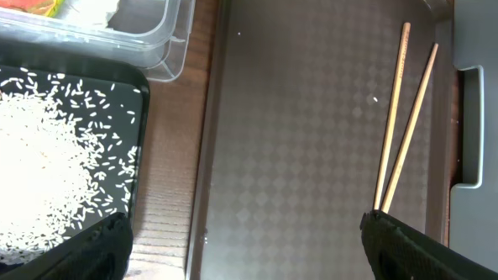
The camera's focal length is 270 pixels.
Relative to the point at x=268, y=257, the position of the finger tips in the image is higher.
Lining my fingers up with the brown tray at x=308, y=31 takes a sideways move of 73mm right.
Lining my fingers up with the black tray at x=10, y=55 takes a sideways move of 198mm left.
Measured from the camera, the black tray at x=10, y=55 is 228mm away.
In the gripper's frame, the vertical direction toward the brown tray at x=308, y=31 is up.
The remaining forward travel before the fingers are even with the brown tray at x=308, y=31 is 257mm.
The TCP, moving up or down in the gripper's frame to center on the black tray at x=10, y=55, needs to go 27mm up.
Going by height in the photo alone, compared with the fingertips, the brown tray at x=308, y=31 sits higher.
